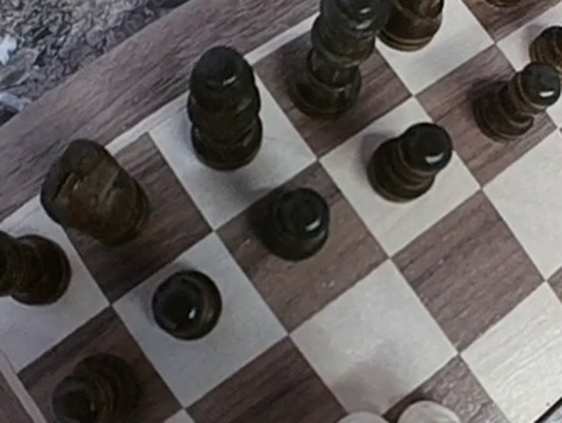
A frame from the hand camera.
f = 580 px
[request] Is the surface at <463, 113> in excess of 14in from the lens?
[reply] No
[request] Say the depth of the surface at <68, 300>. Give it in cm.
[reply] Maybe 13.3cm.
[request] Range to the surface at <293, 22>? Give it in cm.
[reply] Estimated at 14.6cm.
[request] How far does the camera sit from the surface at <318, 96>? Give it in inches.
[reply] 5.2in, roughly.
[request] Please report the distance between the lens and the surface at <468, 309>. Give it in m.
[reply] It's about 0.137m away.
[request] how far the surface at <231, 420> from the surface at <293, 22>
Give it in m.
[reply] Close to 0.101m.
